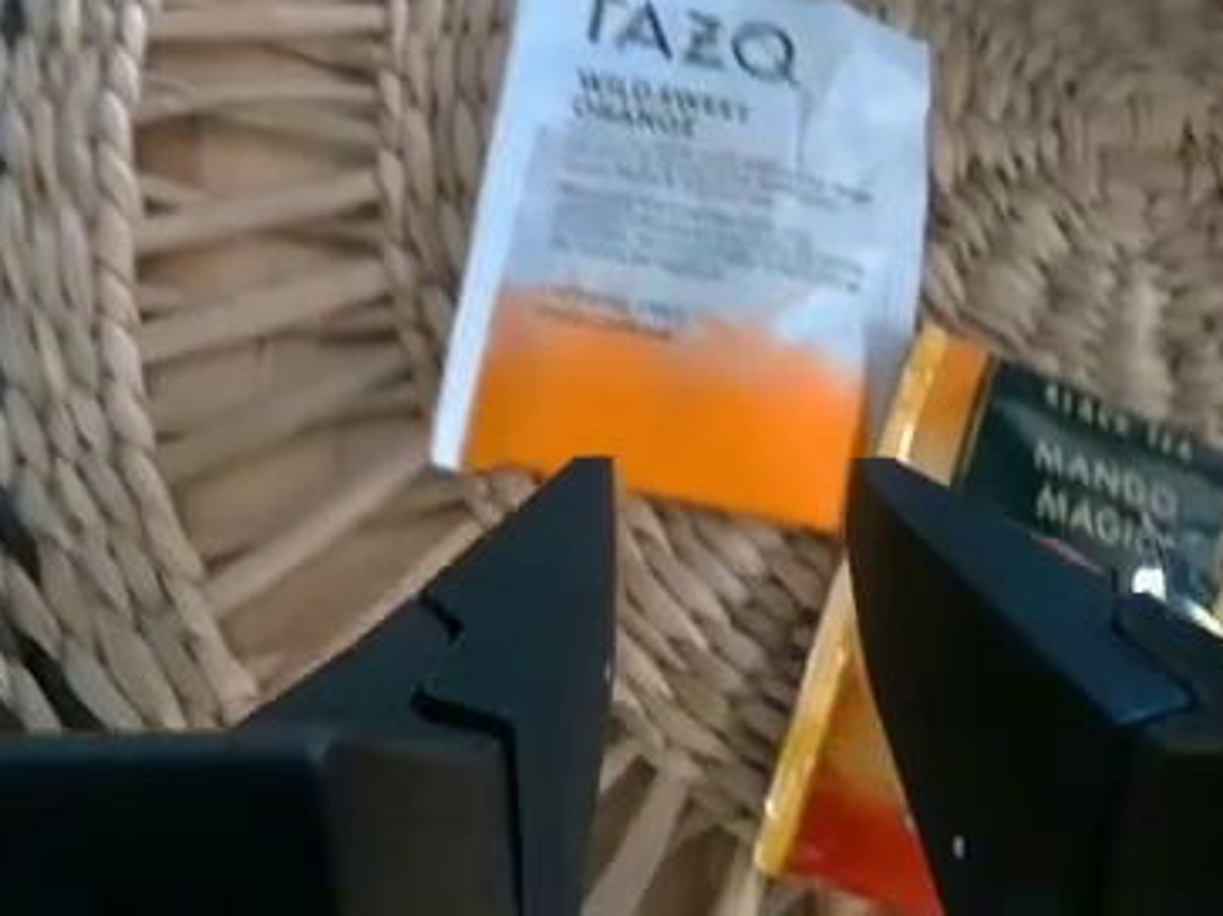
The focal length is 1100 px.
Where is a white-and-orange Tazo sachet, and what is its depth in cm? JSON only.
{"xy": [688, 237], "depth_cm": 15.7}
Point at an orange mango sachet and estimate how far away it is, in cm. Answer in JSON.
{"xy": [1086, 463], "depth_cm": 15.5}
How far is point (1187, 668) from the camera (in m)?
0.065
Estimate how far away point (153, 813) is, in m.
0.035
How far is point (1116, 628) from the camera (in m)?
0.070
